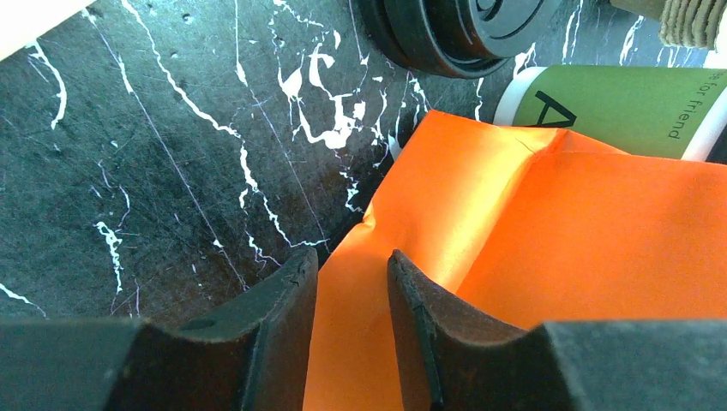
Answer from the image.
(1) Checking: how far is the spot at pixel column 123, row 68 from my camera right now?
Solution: 102 mm
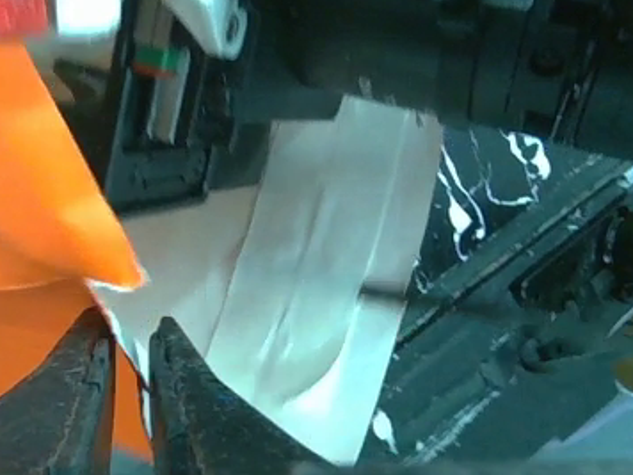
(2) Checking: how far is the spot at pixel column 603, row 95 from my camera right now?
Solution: 149 mm
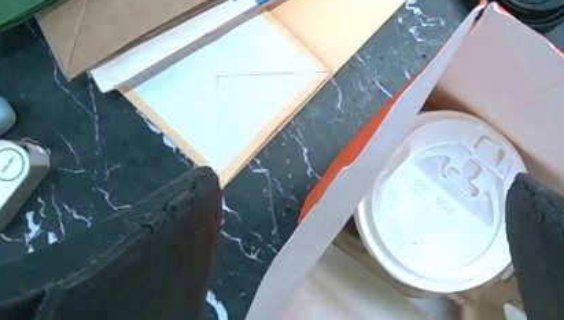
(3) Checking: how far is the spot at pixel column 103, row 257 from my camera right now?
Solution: 93 mm
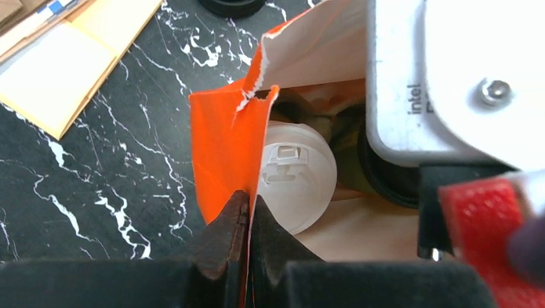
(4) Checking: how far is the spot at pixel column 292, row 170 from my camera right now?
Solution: 201 mm
